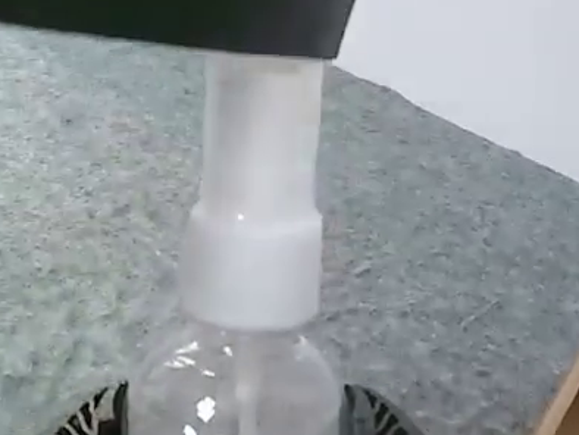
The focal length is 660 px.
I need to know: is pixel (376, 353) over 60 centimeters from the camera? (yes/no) no
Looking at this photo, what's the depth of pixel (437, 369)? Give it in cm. 31.3
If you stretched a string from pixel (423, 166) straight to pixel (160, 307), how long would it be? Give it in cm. 21.8
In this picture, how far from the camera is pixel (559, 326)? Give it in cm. 34.8
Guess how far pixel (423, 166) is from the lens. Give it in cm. 45.4
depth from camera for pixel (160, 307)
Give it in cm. 32.0
